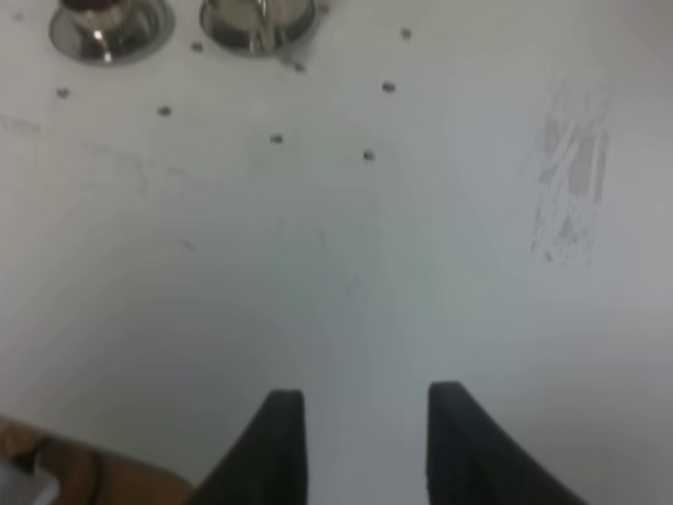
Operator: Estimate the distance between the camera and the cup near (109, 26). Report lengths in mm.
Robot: 493 millimetres
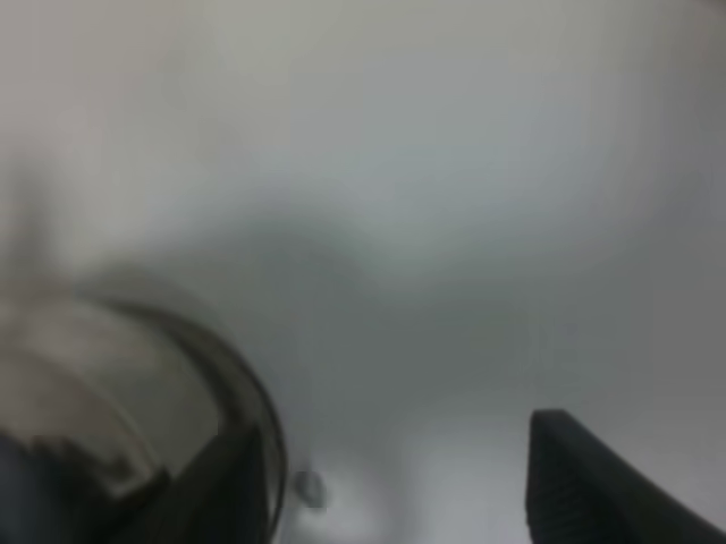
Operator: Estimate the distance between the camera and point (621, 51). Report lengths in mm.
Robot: 240 millimetres
